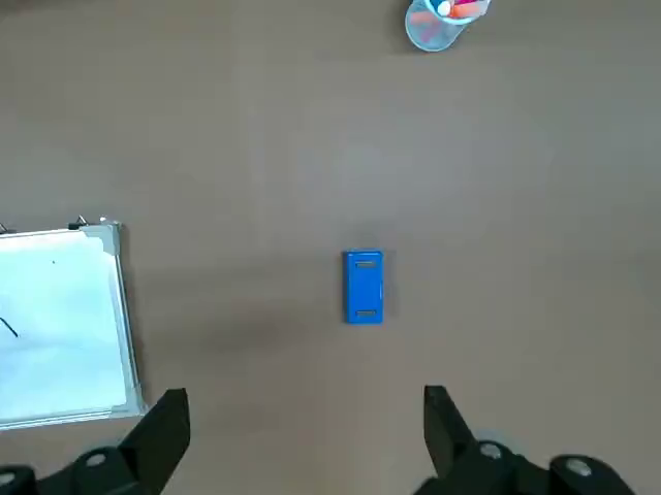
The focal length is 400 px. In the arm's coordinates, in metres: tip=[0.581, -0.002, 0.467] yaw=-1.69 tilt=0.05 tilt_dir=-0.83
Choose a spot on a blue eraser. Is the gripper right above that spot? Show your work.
Blue eraser: at (364, 265)
Where the gripper would land: (317, 262)
Offset right in the image ~ 0.069 m
Offset up in the image ~ -0.002 m
Image right, in the arm's axes = (cos(yaw), sin(yaw)) = (cos(-1.69), sin(-1.69)) = (-0.119, -0.993)
Image up, in the arm's axes = (-sin(yaw), cos(yaw)) = (0.993, -0.119)
Move = offset right * image right + offset up * image up = 0.069 * (-0.119, -0.993) + (-0.002) * (0.993, -0.119) = (-0.010, -0.068) m
Target = tip + move = (0.581, -0.002) + (-0.010, -0.068) = (0.571, -0.070) m
Distance to move = sqrt((-0.010)**2 + (-0.068)**2) = 0.069 m
Lined up (within 0.02 m)? 0.069 >= 0.02, so no
